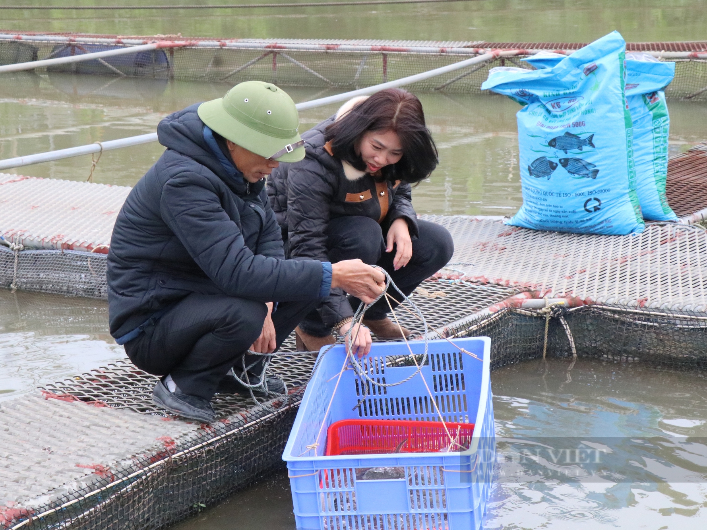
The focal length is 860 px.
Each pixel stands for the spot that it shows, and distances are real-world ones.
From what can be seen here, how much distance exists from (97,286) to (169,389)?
165 cm

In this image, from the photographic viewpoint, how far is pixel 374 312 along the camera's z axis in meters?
2.84

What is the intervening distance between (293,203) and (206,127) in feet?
1.79

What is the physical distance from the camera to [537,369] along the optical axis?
3.17 meters

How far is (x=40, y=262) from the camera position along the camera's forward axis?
3908mm

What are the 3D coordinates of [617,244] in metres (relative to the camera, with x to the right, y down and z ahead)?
(1.15, -0.09, 3.72)

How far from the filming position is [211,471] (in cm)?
229

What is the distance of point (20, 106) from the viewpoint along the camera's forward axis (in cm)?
865

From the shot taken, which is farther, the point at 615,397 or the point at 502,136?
the point at 502,136

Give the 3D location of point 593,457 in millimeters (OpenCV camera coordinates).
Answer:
(690, 554, 2458)

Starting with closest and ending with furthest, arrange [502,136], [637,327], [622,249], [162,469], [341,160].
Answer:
[162,469] < [341,160] < [637,327] < [622,249] < [502,136]

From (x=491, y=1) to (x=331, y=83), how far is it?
838 cm

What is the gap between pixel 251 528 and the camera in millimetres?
2226

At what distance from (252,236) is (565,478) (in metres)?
1.08

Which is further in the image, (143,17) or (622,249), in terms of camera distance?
(143,17)

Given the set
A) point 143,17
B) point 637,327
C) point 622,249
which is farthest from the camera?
point 143,17

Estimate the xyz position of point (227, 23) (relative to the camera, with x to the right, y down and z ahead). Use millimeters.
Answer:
(-2165, -4138, 14749)

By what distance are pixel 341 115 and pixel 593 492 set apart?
1275mm

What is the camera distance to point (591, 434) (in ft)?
8.53

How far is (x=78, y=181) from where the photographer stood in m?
5.38

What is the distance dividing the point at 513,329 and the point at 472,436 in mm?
1066

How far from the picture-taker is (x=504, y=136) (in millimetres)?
6984
